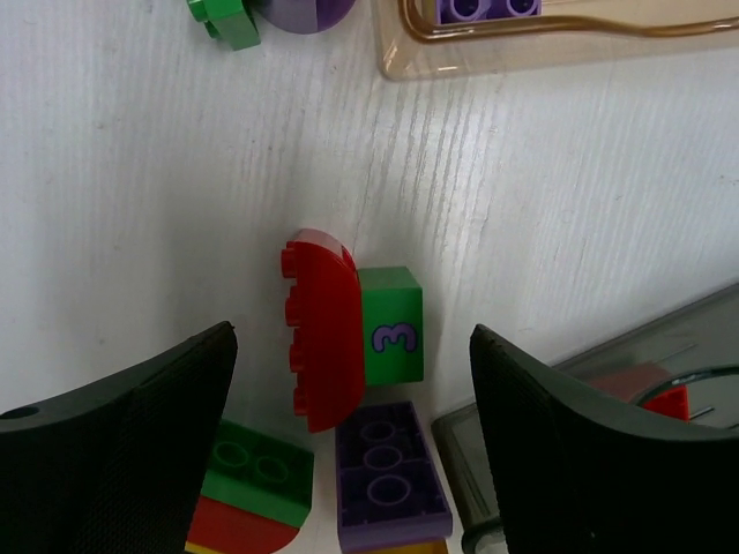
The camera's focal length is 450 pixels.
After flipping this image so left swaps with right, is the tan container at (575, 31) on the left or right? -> left
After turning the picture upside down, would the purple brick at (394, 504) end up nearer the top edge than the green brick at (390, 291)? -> yes
